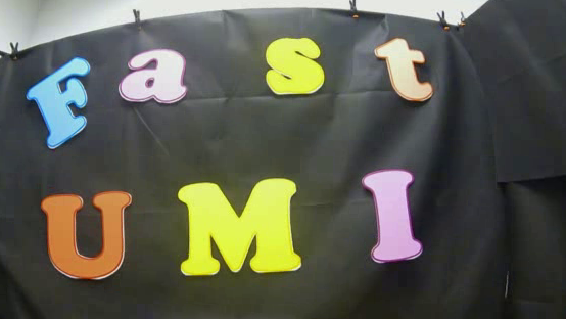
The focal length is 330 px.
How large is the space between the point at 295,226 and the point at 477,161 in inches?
26.52

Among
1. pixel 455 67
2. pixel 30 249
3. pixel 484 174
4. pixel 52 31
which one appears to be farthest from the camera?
pixel 52 31

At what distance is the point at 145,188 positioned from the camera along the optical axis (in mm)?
899

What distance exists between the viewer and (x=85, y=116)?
3.054ft

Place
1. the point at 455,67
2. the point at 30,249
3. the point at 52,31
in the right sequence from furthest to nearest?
the point at 52,31 → the point at 455,67 → the point at 30,249

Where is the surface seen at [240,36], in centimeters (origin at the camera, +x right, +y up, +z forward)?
(-12.8, 49.3, 106.1)

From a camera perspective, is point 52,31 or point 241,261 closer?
point 241,261

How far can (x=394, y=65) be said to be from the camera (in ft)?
3.563

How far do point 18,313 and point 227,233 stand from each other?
818 mm

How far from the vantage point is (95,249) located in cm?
82.8

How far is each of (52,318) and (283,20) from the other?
140.5cm

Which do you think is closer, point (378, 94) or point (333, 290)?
point (333, 290)

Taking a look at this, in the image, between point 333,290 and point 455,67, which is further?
point 455,67

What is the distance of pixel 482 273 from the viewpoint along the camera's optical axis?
2.842 feet

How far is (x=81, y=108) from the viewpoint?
0.935 m

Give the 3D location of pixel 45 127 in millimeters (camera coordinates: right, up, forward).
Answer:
(-796, 168, 904)

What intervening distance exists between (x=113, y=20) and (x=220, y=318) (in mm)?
1371

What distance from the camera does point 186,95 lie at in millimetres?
988

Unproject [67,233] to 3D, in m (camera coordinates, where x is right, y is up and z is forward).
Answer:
(-0.661, -0.237, 0.824)

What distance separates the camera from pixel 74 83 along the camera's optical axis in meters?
0.949

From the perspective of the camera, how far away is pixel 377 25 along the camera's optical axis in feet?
3.724

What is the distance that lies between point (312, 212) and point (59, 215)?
2.585ft

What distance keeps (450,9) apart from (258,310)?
1618mm
